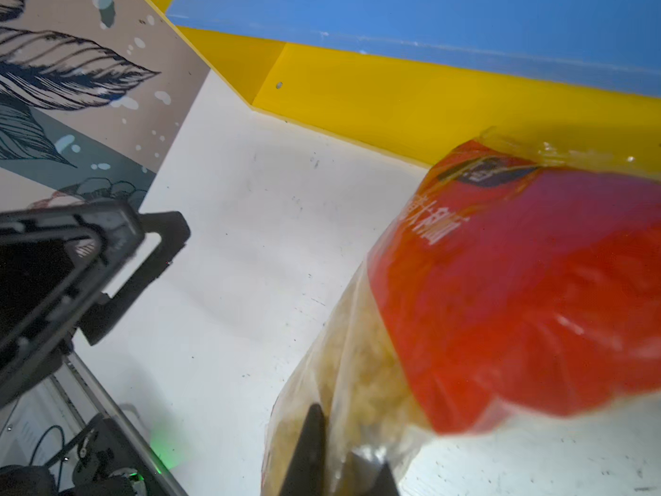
Question: Give the 3D distance separating the surface at x=86, y=1 and the surface at x=223, y=257.
[A] 71.2 cm
[B] 38.2 cm
[C] 132.9 cm
Answer: B

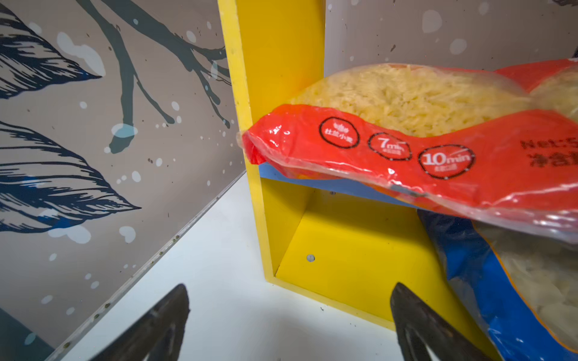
Question: Give the 3D distance separating the surface at x=264, y=189 and the surface at x=222, y=158.
[A] 30.1 cm
[B] 18.6 cm
[C] 78.2 cm
[D] 48.5 cm
Answer: A

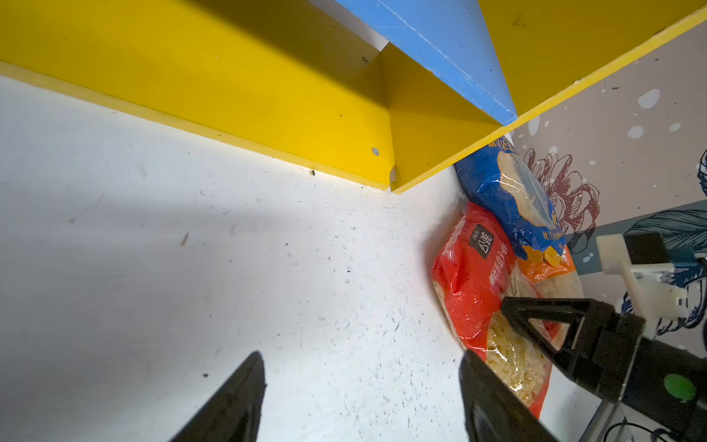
Question: Give the 3D distance separating the surface at x=372, y=156 and the surface at x=277, y=351.
[A] 19.5 cm
[B] 9.6 cm
[C] 4.7 cm
[D] 2.3 cm
Answer: A

